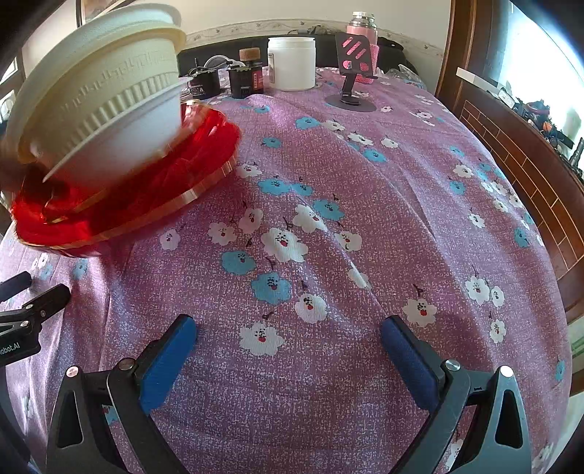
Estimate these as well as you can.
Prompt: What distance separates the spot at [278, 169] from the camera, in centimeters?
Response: The depth is 17.9 centimeters.

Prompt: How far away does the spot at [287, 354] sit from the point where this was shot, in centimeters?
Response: Approximately 10.2 centimeters.

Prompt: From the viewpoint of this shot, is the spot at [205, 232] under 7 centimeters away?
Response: Nope.

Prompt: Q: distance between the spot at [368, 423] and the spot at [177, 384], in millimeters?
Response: About 98 millimeters.

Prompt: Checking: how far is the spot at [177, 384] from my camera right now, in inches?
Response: Its depth is about 3.6 inches.

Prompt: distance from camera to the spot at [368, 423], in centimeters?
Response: The spot at [368, 423] sits about 7.9 centimeters away.

